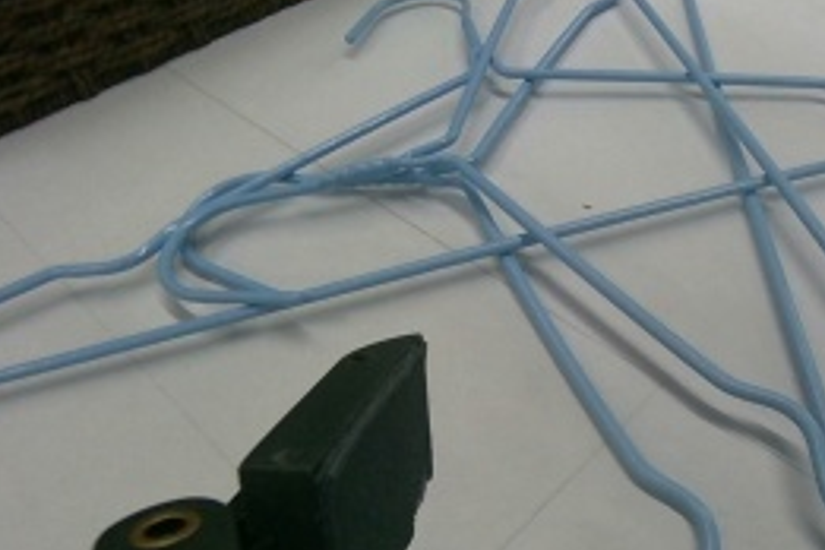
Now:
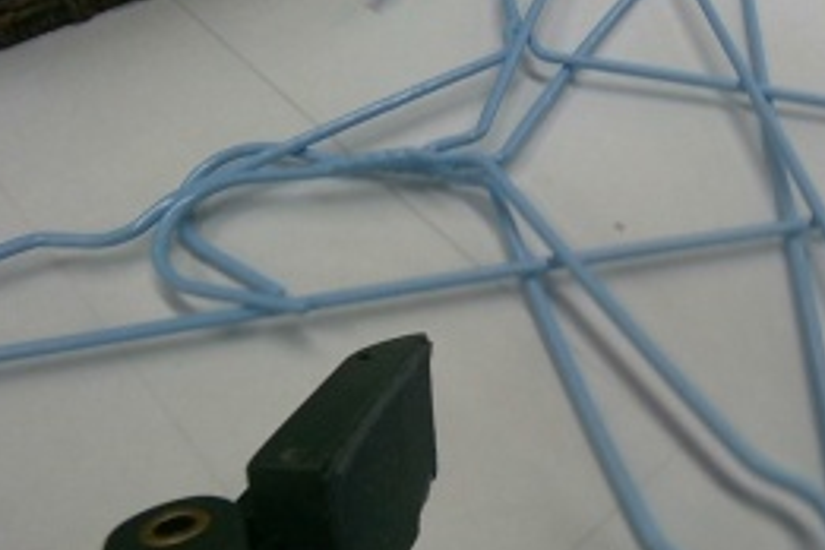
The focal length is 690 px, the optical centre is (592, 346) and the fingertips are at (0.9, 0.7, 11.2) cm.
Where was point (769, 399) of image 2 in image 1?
[740, 333]
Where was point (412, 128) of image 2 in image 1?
[389, 148]
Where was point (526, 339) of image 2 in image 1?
[506, 309]
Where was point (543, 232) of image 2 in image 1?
[515, 214]
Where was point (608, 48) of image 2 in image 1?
[566, 62]
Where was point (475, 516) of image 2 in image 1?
[469, 465]
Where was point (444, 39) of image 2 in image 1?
[414, 73]
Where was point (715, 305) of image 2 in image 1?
[683, 260]
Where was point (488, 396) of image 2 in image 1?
[475, 361]
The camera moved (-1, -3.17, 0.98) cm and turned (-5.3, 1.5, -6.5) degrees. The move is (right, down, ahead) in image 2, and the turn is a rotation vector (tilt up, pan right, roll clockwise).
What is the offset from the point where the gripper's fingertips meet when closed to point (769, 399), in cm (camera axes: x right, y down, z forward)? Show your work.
In image 1: (740, 333)
Lens distortion: small
Without the rotation = (740, 333) rotated by (5.3, -1.5, 6.5) degrees = (726, 285)
Parallax in y = 285 − 399 = -114 px
Pixels from centre = 285 − 346 = -61 px
Depth = (focal length × move down − pixels from centre × move ahead) ÷ parallax = (690 × (-3.17) − (-61) × 0.98) ÷ (-114) = (-2187.3 − (-59.78)) ÷ (-114) = -2127.52 ÷ (-114) = 18.7 cm
Right of the camera = (x − centre x) × depth ÷ focal length = (769 − 592) × 18.7 ÷ 690 = 4.8 cm
Down from the camera = (y − centre y) × depth ÷ focal length = (399 − 346) × 18.7 ÷ 690 = 1.4 cm
Offset = (right, down, depth) − fingertips = (4.8, 1.4, 18.7) − (0.9, 0.7, 11.2) = (3.9, 0.7, 7.5) cm
Between the fingers? no
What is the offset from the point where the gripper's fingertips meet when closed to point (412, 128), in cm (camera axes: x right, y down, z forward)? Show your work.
In image 1: (389, 148)
Lens distortion: small
Without the rotation = (389, 148) rotated by (5.3, -1.5, 6.5) degrees = (391, 51)
Parallax in y = 51 − 128 = -77 px
Pixels from centre = 51 − 346 = -295 px
Depth = (focal length × move down − pixels from centre × move ahead) ÷ parallax = (690 × (-3.17) − (-295) × 0.98) ÷ (-77) = (-2187.3 − (-289.1)) ÷ (-77) = -1898.2 ÷ (-77) = 24.7 cm
Right of the camera = (x − centre x) × depth ÷ focal length = (412 − 592) × 24.7 ÷ 690 = -6.4 cm
Down from the camera = (y − centre y) × depth ÷ focal length = (128 − 346) × 24.7 ÷ 690 = -7.8 cm
Offset = (right, down, depth) − fingertips = (-6.4, -7.8, 24.7) − (0.9, 0.7, 11.2) = (-7.3, -8.5, 13.5) cm
Between the fingers? no
